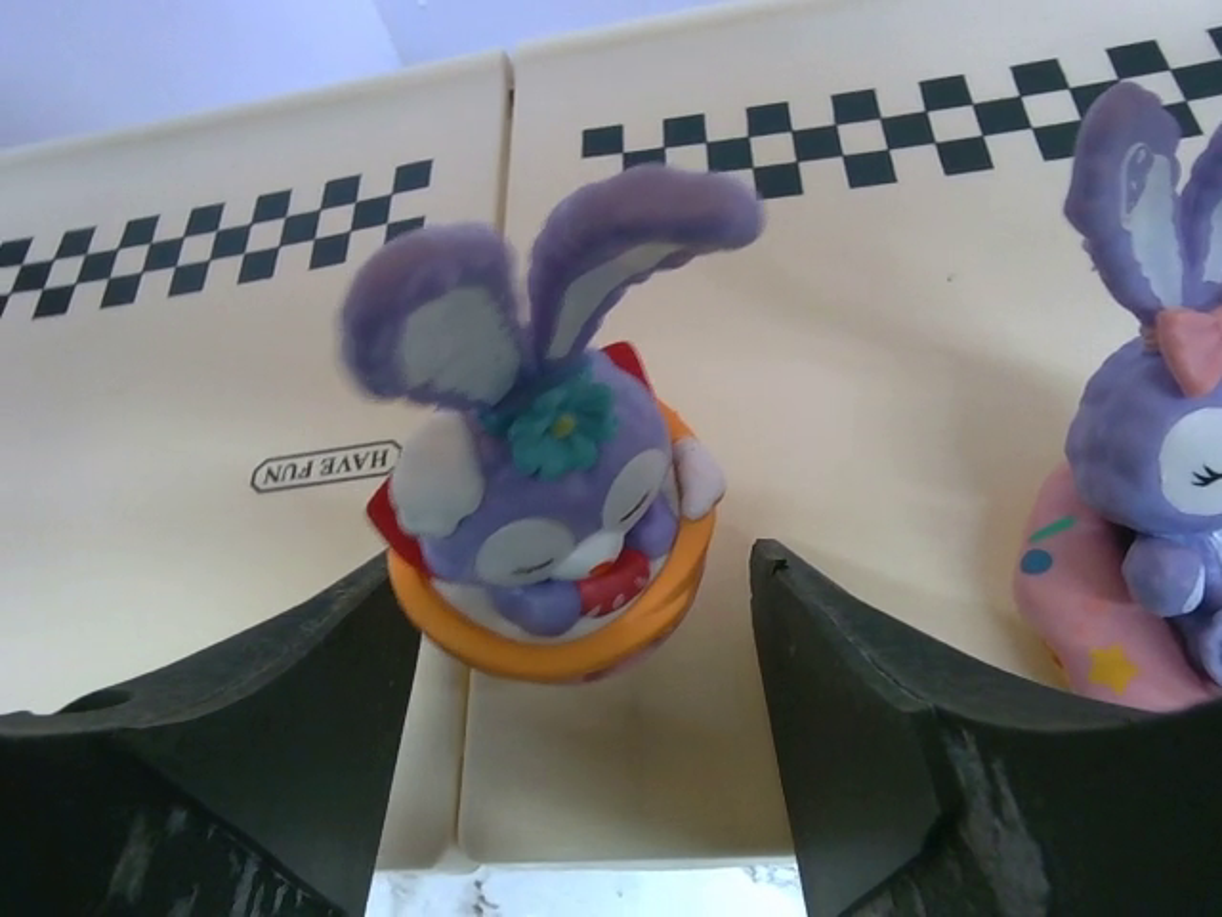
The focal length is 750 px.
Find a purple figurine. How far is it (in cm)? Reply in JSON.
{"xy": [1142, 447], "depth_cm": 10.8}
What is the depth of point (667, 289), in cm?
19.1
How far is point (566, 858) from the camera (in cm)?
13.2
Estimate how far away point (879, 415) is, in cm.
16.2
